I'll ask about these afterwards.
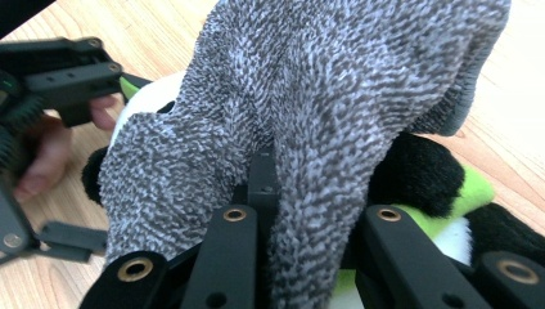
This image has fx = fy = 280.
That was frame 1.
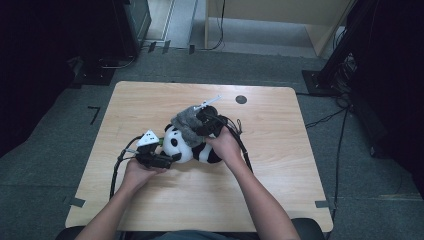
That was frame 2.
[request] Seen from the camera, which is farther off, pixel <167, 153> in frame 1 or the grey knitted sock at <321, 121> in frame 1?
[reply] pixel <167, 153> in frame 1
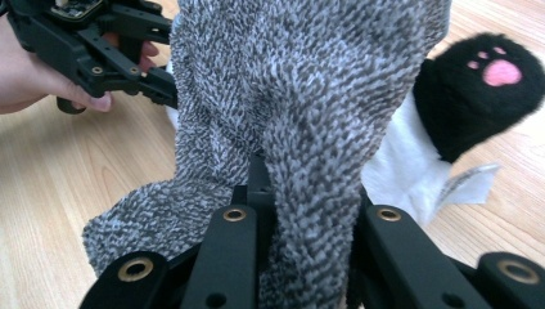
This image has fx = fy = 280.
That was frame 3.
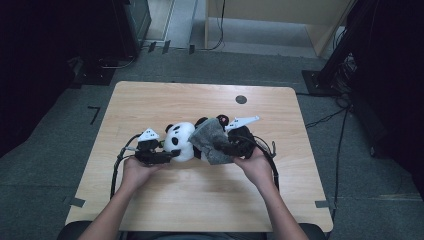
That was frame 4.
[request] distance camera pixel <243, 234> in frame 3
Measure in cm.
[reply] 6.6 cm
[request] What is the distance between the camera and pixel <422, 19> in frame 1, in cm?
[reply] 7.4 cm
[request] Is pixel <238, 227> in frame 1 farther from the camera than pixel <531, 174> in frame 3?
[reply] no
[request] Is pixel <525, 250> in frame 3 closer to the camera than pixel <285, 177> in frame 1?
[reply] no
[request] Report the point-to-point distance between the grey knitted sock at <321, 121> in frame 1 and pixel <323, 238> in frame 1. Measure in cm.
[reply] 3.0 cm
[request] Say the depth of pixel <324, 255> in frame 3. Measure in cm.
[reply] 7.0 cm
